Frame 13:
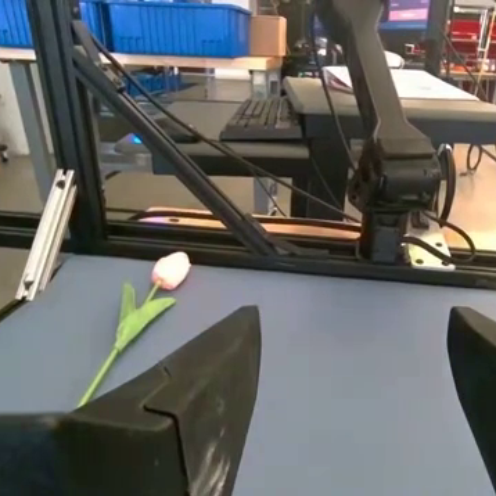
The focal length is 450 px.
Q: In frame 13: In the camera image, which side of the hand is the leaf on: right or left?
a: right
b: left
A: b
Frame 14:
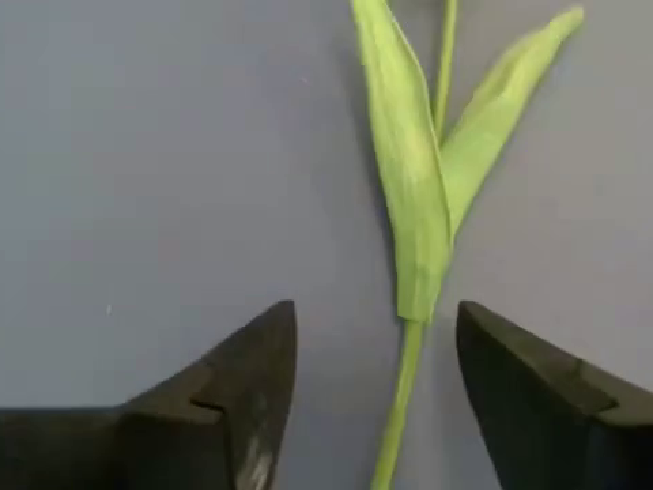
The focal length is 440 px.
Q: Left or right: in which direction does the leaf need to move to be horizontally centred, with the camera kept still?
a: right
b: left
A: b
